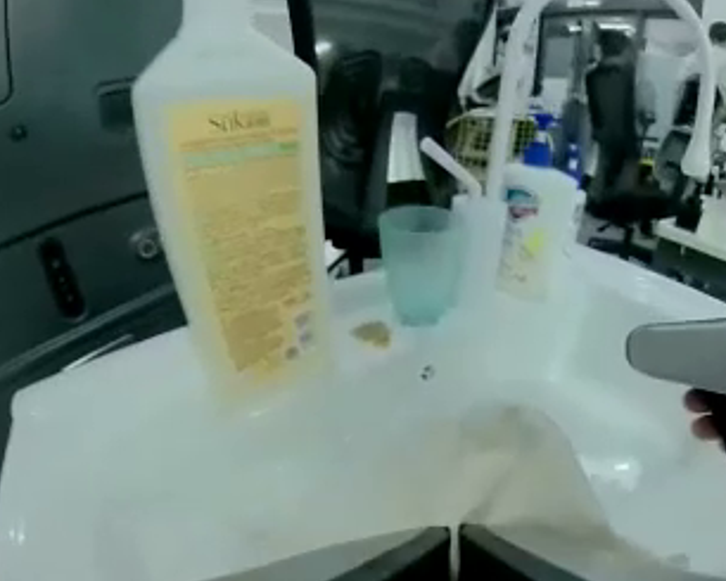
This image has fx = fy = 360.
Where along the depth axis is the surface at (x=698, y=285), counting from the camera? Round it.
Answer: It's about 26 in away.
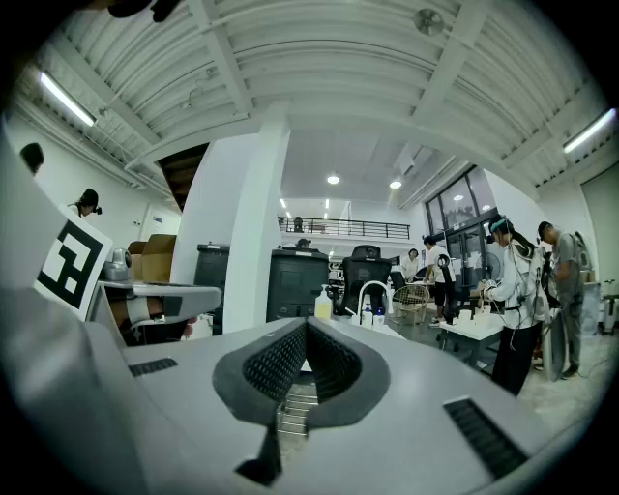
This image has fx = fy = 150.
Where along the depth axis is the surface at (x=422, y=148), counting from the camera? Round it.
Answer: It's about 131 in away.
